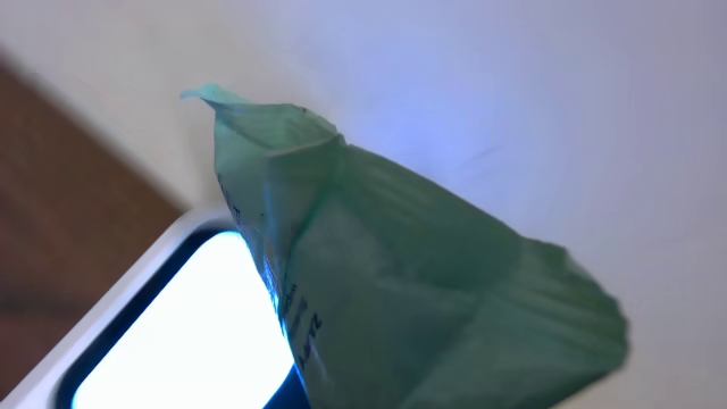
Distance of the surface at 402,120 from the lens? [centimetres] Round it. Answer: 15 cm.
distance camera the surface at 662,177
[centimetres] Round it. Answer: 13 cm.
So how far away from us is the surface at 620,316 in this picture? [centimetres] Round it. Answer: 17 cm.
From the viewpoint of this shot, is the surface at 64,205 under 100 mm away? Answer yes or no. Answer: No.
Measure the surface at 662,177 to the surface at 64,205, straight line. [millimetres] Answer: 268 mm.
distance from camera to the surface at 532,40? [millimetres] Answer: 120 mm.
